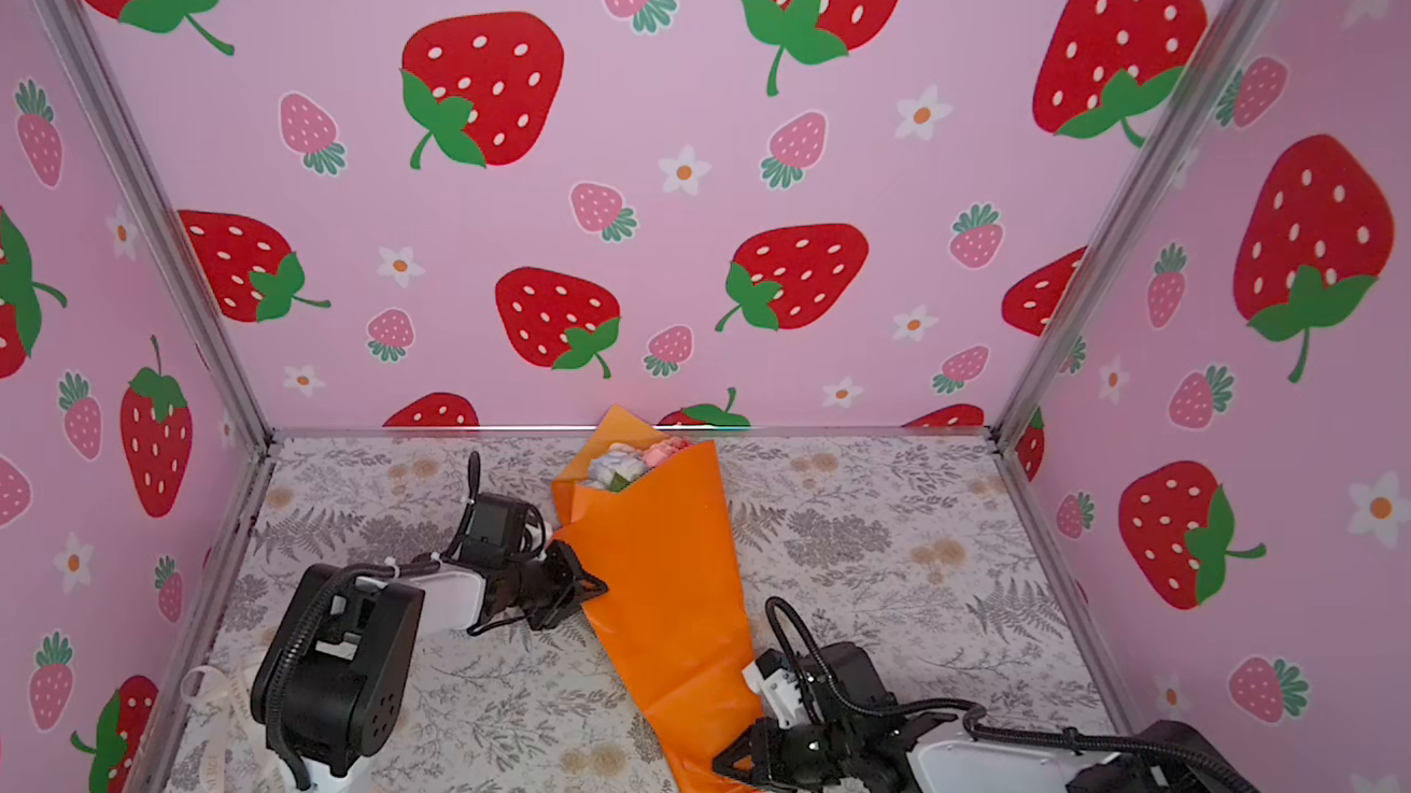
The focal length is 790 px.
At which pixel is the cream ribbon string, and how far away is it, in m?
(225, 775), 0.863 m
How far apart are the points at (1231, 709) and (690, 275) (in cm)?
79.5
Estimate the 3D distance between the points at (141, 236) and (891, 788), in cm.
103.6
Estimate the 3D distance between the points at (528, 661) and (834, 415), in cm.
63.9
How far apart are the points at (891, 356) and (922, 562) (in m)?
0.316
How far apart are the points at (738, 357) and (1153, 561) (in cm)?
58.9
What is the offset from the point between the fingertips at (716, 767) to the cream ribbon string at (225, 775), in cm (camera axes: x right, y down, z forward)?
-54.3, 0.1, -2.1
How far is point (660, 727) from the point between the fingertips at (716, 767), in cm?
7.6
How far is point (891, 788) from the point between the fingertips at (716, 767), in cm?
24.6
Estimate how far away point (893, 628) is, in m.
1.019
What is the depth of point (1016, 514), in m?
1.146
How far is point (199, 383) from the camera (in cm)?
113.3
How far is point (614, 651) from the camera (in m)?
0.977
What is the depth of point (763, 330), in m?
1.143
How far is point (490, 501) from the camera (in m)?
0.852
